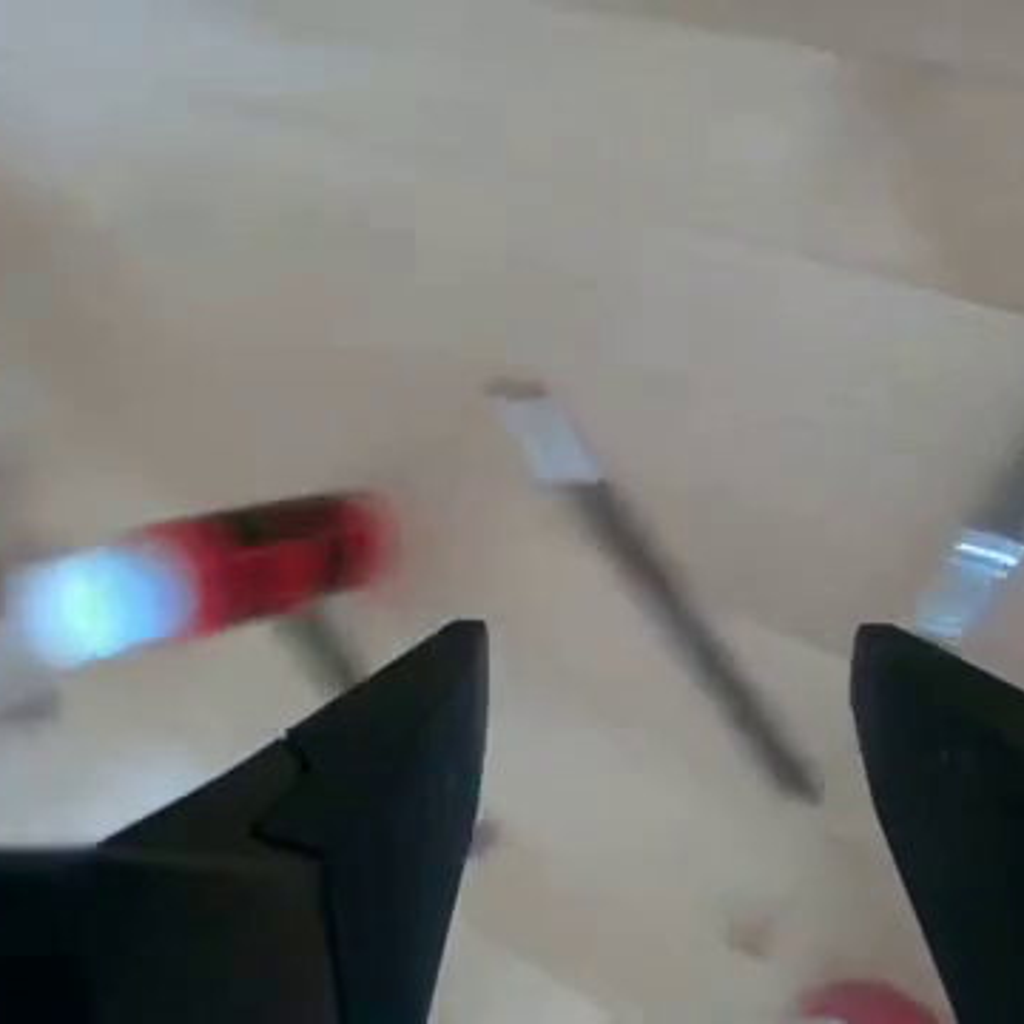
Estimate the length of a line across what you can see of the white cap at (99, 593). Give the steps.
Physical span: about 2.8 cm
Opposite edges: (87, 549), (117, 656)
Apparent span = sqrt((117 - 87)^2 + (656 - 549)^2) = 111 px
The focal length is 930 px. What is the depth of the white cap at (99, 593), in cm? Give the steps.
Depth = focal length * physical span / apparent span = 930 * 2.8 / 111 = 23.5 cm
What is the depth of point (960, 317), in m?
0.212
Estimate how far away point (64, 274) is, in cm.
35.8
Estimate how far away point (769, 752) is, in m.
0.250
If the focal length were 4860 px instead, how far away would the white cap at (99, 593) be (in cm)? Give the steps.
Depth = focal length * physical span / apparent span = 4860 * 2.8 / 111 = 122.6 cm
